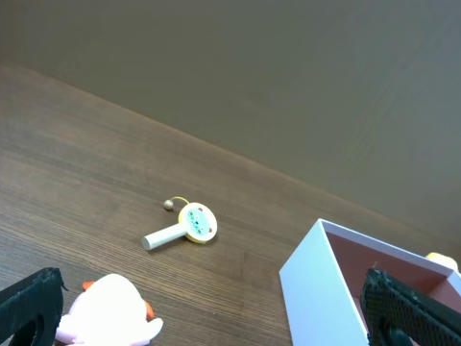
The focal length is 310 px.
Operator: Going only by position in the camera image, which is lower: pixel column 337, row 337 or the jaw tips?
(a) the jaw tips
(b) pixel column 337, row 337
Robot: b
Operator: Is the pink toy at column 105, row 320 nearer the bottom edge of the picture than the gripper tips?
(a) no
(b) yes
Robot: b
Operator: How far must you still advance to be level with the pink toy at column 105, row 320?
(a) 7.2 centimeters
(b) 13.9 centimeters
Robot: a
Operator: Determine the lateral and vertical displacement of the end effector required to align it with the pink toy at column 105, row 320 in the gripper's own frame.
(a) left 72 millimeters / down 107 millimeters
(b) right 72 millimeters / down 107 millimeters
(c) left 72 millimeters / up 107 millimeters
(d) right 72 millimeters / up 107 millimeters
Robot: a
